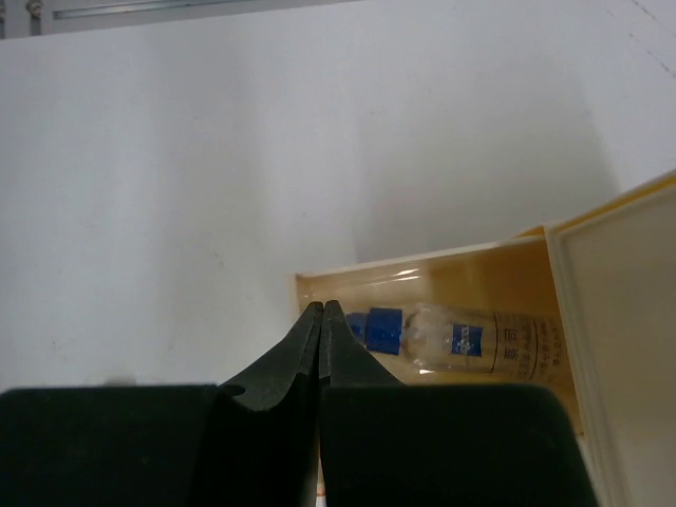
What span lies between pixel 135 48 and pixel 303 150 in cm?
16.2

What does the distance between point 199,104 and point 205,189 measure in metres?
0.071

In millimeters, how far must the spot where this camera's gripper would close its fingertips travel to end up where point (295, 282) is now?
155

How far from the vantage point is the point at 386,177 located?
0.321m

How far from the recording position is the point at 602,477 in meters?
0.135

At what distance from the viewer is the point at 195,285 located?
30.3 centimetres

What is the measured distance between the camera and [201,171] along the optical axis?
12.48 inches

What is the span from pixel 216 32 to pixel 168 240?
0.575 ft

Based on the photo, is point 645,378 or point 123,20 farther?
point 123,20

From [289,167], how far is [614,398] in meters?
0.255

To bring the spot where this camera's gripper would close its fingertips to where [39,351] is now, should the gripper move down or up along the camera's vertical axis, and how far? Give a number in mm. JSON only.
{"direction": "down", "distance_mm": 48}

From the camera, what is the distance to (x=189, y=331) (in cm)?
29.8

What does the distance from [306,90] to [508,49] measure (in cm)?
17.2

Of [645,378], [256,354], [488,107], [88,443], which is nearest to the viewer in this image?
[88,443]

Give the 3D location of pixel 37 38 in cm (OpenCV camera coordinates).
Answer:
(-24.3, -17.5, 33.1)

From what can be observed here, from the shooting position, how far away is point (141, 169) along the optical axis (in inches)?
12.43

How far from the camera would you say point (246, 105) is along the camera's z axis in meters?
0.327

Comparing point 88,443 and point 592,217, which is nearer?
point 88,443

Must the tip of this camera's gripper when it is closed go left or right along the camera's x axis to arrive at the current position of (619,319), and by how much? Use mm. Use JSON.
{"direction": "right", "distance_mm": 86}

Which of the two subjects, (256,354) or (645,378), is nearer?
(645,378)

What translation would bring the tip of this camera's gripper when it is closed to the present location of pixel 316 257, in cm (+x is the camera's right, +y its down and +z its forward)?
(-1.2, -1.9, 16.0)

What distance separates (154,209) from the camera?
12.25 inches

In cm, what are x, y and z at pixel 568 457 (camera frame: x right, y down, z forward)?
(1.7, 1.5, 3.0)

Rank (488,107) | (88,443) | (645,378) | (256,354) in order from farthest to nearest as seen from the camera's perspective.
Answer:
1. (488,107)
2. (256,354)
3. (645,378)
4. (88,443)

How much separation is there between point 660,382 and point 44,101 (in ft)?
1.347

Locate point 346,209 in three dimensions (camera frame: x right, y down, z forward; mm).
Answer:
(5, -35, 316)

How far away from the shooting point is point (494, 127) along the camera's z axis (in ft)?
1.086
